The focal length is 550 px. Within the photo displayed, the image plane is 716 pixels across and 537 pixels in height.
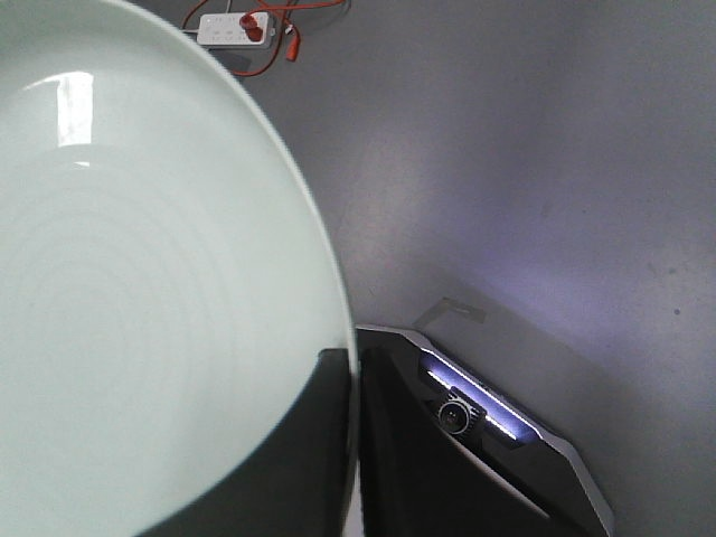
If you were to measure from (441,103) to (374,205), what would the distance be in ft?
0.844

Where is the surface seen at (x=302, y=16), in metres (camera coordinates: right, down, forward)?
(-0.143, -0.575, 1.358)

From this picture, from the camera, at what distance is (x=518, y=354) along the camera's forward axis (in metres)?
1.027

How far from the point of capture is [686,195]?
3.119 feet

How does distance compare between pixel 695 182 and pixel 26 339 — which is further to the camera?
pixel 695 182

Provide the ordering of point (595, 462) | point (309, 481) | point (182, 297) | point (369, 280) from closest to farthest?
point (309, 481) → point (182, 297) → point (595, 462) → point (369, 280)

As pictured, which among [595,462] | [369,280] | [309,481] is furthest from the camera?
[369,280]

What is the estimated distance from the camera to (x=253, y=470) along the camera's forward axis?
71 millimetres

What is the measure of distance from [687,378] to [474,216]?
17.92 inches

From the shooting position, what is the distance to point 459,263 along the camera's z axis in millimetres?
1098

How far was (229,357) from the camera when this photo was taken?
14.9 cm

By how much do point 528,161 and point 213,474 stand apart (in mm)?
1020

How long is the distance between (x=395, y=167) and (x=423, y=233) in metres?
0.161

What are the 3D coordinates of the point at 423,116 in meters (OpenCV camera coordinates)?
(0.134, -0.285, 1.180)

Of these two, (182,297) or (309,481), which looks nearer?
(309,481)

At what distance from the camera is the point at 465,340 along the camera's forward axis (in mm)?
1072

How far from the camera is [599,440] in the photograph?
3.119 ft

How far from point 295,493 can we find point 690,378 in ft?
3.365

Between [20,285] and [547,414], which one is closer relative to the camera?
[20,285]

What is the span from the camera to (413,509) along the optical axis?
2.46 inches

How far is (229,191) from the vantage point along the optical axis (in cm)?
14.7

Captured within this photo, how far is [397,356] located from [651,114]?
0.631m

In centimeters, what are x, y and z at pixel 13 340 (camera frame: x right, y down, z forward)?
(-10.5, 2.8, 16.8)
